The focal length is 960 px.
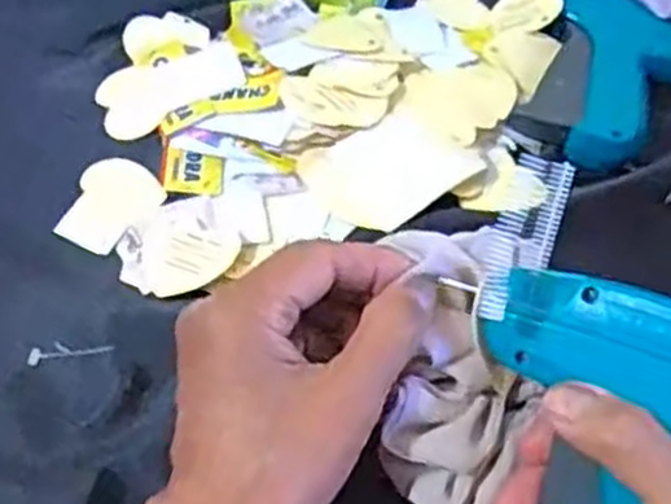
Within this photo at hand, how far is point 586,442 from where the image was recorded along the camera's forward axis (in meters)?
0.316

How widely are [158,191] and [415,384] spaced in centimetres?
17.6

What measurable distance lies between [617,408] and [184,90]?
275 mm

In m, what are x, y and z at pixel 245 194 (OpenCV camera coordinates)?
(-0.043, -0.027, 0.456)

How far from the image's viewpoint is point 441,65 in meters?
0.516

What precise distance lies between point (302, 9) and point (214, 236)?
166mm

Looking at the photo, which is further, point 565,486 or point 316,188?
point 316,188

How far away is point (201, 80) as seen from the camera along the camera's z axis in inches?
19.35

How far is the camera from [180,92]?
0.489 meters

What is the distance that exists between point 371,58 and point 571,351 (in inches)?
8.63

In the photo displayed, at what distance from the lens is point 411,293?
34.7cm

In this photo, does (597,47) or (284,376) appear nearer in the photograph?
(284,376)

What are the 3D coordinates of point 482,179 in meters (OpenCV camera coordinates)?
(0.071, -0.036, 0.473)

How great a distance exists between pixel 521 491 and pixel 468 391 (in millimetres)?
39

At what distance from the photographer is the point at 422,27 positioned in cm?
53.6

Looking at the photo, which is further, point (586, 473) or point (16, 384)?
point (16, 384)

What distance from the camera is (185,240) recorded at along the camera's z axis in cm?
43.6

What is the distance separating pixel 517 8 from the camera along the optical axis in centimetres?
54.9

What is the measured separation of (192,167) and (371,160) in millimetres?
88

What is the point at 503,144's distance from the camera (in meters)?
0.492

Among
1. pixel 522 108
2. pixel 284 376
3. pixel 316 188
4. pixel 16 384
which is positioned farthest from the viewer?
pixel 522 108

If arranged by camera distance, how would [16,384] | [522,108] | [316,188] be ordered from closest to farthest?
[16,384] < [316,188] < [522,108]

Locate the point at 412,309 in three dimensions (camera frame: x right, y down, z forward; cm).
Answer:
(2.7, 2.0, 33.8)
